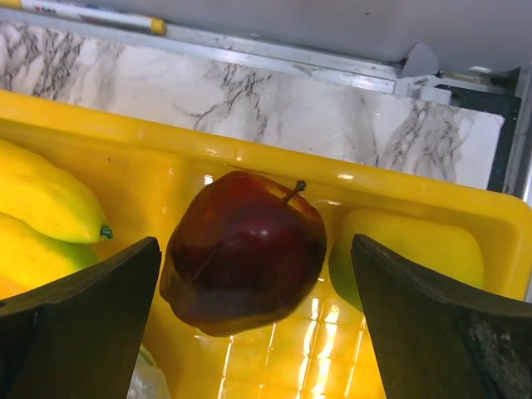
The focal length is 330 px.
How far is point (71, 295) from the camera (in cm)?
8.4
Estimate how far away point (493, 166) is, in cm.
21.3
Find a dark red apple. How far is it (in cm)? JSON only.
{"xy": [246, 249], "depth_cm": 13.1}
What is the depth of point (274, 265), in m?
0.135
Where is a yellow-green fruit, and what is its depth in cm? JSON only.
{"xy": [416, 249], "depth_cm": 14.2}
